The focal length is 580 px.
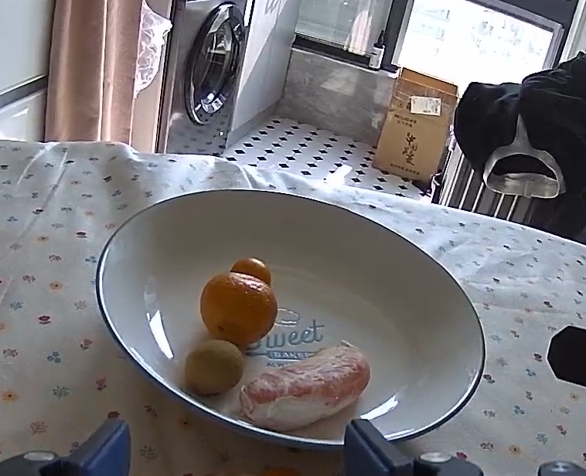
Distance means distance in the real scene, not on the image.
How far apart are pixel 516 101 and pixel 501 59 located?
166.0 cm

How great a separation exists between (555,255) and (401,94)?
2.04 m

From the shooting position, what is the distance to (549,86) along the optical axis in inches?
45.94

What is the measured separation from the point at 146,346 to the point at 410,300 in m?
0.17

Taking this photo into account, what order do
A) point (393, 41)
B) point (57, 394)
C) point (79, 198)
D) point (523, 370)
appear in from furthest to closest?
point (393, 41), point (79, 198), point (523, 370), point (57, 394)

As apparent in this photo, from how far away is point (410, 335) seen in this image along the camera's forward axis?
1.078 ft

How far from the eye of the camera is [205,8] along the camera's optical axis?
1.67 metres

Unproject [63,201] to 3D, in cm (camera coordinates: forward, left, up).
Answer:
(39.5, 16.6, 2.9)

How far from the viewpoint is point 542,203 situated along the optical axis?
1.19 m

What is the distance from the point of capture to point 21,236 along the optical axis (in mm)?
344

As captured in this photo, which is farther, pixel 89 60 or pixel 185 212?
pixel 89 60

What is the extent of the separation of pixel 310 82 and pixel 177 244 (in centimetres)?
263.0

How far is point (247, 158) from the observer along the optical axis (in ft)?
7.72

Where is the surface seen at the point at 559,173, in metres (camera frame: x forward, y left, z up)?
(1.130, -0.568, 0.146)

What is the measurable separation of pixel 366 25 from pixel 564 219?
1.89 meters

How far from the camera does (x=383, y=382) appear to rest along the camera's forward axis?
0.30 metres

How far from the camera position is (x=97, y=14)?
108.4cm

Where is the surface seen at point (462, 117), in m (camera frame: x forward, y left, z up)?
(1.203, -0.372, 0.268)

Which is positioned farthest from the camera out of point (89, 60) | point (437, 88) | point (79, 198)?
point (437, 88)

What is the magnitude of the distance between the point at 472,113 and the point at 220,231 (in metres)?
0.98

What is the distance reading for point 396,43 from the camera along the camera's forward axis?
2.68 meters

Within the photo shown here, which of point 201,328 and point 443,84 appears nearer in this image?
point 201,328

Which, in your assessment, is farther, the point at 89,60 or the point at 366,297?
the point at 89,60
